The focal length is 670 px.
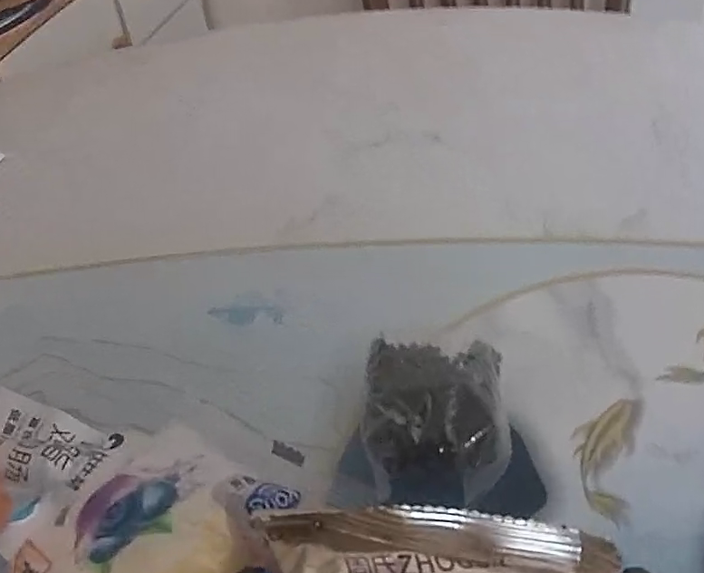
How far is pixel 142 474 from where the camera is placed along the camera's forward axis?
17.7cm

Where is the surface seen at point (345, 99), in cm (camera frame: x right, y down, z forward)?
(-0.6, -11.2, 39.4)

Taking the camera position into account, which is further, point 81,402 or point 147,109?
point 147,109

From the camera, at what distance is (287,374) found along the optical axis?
0.802 ft

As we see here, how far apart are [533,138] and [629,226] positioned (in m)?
0.081

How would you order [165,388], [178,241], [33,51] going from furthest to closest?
1. [33,51]
2. [178,241]
3. [165,388]

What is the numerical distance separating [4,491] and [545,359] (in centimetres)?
20.0

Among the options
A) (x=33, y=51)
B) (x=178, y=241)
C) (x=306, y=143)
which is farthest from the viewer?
(x=33, y=51)

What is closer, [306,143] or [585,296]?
[585,296]

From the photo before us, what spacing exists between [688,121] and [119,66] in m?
0.413

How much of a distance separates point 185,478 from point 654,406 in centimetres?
15.2

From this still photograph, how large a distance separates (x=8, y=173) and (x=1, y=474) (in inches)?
10.37

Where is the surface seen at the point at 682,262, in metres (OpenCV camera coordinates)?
(0.135, -0.014, 0.259)

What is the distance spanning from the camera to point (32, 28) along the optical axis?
63.5cm

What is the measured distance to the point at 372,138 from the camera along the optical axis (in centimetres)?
35.6

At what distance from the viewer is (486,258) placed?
10.76 inches

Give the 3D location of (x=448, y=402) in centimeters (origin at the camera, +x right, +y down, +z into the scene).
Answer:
(2.8, 3.4, 19.5)

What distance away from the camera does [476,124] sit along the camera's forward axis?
352mm

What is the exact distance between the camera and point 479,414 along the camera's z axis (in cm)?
19.1

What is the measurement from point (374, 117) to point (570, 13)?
0.203 metres

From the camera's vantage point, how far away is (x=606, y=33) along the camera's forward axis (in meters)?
0.430

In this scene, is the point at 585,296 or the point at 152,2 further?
the point at 152,2

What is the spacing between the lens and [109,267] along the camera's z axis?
0.313 meters
